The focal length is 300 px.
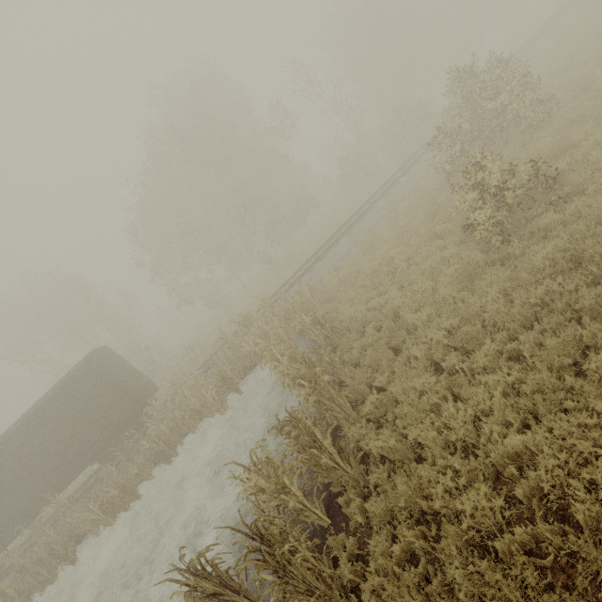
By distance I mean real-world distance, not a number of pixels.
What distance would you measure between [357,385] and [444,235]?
18.3 ft

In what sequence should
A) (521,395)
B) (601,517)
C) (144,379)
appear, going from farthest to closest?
(144,379) > (521,395) > (601,517)

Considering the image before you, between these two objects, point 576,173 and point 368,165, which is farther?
point 368,165

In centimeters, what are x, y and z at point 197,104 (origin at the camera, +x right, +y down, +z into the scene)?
(-857, -1617, 2481)

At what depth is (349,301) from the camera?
11391 mm

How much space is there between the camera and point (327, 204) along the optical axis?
33594 millimetres

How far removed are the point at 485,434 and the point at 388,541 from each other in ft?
7.17

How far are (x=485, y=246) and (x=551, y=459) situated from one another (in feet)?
19.3

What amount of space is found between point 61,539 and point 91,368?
7674 millimetres

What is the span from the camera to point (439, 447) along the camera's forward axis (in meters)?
4.81

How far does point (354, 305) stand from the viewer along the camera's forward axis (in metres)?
10.7

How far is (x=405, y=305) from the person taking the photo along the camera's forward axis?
841cm

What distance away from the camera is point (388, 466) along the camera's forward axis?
18.2ft

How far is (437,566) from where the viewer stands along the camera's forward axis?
402 centimetres

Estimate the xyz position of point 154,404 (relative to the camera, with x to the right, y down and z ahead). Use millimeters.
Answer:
(-7240, 5145, 14898)

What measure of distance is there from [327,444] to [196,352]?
15837mm

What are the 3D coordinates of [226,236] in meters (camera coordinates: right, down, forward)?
(-6.08, -5.23, 24.45)

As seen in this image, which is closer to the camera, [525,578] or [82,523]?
[525,578]

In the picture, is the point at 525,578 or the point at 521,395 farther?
the point at 521,395

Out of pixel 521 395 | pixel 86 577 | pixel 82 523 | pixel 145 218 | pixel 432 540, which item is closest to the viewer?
pixel 432 540

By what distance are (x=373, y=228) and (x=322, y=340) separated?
7597 mm
